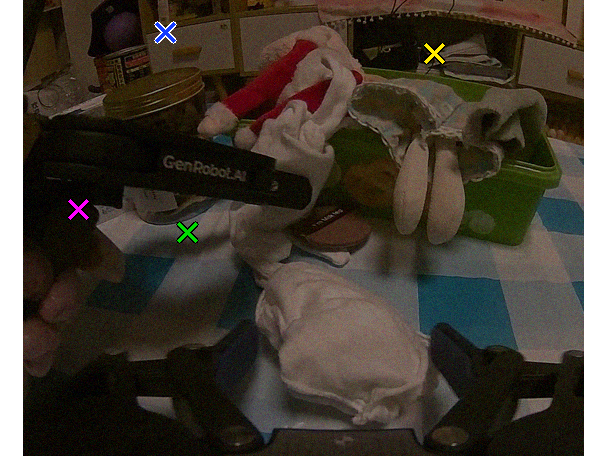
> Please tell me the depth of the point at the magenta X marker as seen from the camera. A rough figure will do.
About 117 millimeters.
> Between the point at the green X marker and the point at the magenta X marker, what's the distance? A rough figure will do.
About 156 millimeters.
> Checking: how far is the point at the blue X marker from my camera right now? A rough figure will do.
About 1130 millimeters.
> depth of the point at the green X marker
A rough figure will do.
About 273 millimeters.
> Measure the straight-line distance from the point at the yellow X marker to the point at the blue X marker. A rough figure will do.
About 951 millimeters.
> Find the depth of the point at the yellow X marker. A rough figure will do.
About 1032 millimeters.
